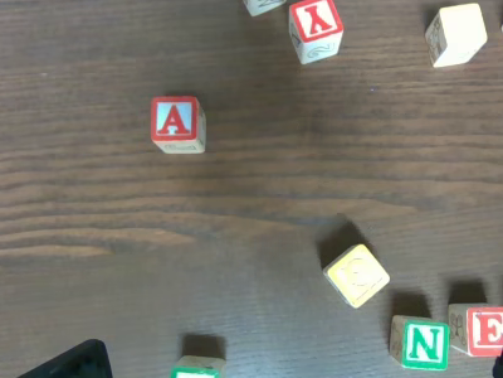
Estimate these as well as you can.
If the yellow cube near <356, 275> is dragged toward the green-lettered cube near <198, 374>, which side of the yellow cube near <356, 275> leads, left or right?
left

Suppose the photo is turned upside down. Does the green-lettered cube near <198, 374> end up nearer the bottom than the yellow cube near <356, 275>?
no

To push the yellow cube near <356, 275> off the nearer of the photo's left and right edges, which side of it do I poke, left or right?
left

